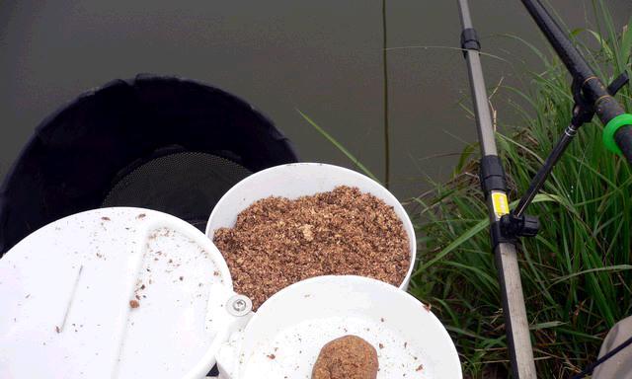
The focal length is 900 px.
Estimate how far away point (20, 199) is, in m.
1.034
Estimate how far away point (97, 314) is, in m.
0.859
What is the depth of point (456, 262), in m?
1.194
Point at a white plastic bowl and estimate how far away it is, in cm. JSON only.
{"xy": [303, 187], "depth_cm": 112.0}
